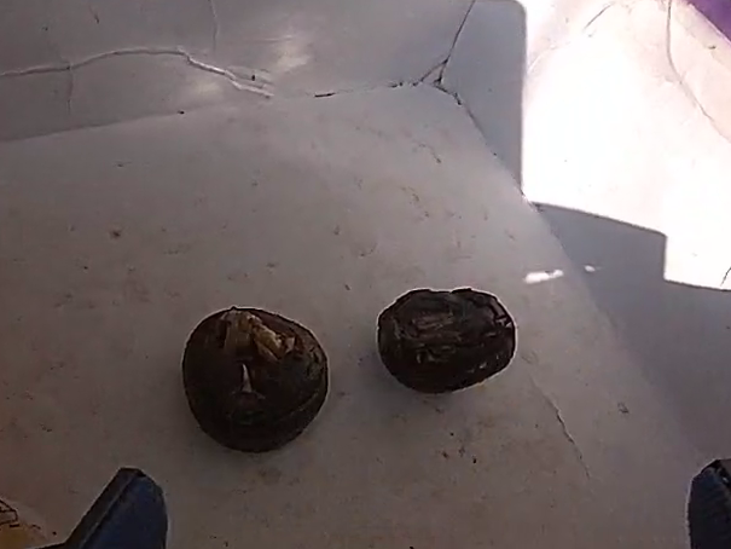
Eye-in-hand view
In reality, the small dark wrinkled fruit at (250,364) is 3.9 centimeters wide.
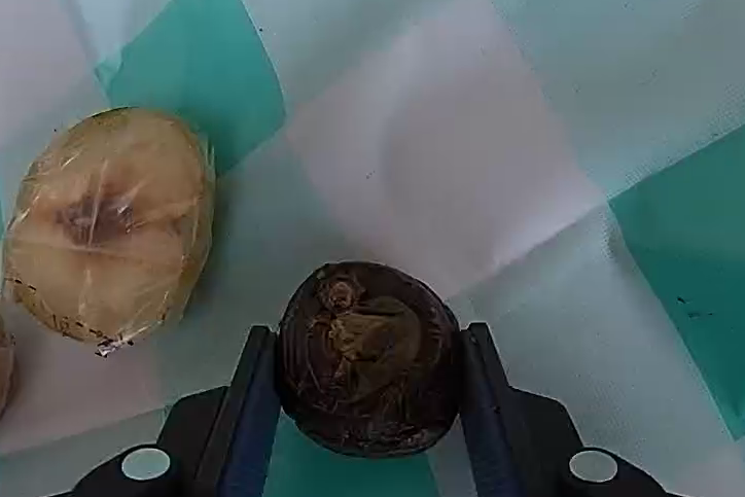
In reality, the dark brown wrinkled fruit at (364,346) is 3.3 centimeters wide.
